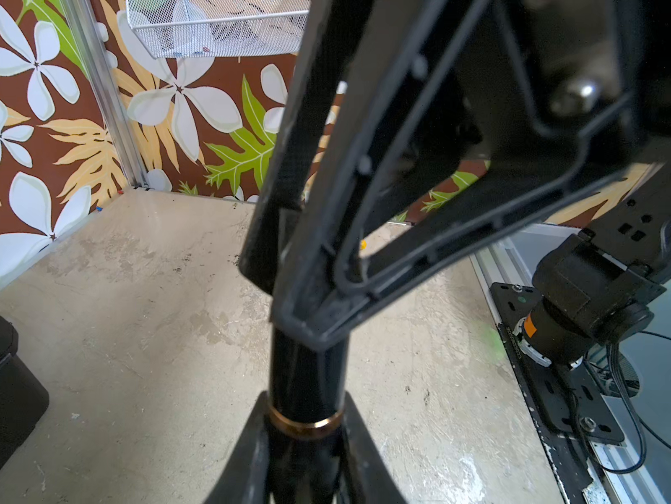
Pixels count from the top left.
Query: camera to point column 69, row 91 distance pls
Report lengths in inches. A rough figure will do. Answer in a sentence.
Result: The depth of point column 69, row 91 is 18 inches.
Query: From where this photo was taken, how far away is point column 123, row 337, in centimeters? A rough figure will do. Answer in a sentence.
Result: The estimated depth of point column 123, row 337 from the camera is 33 centimeters.
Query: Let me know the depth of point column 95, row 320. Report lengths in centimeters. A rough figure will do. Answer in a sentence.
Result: Measured from the camera, point column 95, row 320 is 35 centimeters away.
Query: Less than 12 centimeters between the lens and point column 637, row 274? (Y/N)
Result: N
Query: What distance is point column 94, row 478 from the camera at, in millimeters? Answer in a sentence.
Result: In this image, the depth of point column 94, row 478 is roughly 235 millimeters.
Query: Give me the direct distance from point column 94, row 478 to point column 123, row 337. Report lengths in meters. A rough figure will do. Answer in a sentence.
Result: The distance separating point column 94, row 478 and point column 123, row 337 is roughly 0.14 meters.
